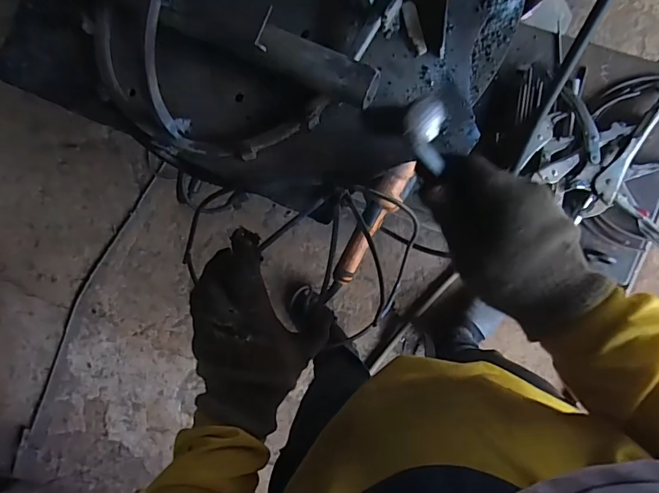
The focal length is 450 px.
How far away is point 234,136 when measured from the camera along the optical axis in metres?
0.390

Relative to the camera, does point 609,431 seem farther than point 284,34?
No

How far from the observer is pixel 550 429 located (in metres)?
0.272

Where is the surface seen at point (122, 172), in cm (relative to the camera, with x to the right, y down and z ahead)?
(-58.3, -20.9, 126.2)

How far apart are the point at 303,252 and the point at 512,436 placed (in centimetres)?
101.3

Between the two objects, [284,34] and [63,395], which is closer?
[284,34]

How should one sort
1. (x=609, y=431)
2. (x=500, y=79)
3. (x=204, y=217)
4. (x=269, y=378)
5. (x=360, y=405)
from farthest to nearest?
(x=204, y=217)
(x=500, y=79)
(x=269, y=378)
(x=360, y=405)
(x=609, y=431)

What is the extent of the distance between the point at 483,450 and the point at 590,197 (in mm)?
515

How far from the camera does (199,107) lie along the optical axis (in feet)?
1.308

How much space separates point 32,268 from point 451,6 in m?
1.359

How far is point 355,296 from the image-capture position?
1227 mm

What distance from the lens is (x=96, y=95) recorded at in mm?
387

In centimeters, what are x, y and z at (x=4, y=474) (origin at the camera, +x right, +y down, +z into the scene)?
(-93.7, 65.8, 129.3)

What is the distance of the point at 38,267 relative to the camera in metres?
1.296

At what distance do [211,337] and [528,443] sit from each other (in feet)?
0.846

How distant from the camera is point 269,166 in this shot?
1.281 ft

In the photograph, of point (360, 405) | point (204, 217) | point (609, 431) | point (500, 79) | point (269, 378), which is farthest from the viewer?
point (204, 217)

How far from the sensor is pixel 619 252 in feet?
2.163

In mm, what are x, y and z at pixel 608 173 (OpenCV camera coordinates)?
(386, -101, 619)

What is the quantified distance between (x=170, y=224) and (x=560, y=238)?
1160 millimetres

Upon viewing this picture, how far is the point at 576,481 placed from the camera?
0.200 metres

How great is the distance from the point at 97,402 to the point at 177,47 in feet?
4.084

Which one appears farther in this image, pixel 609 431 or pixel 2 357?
pixel 2 357
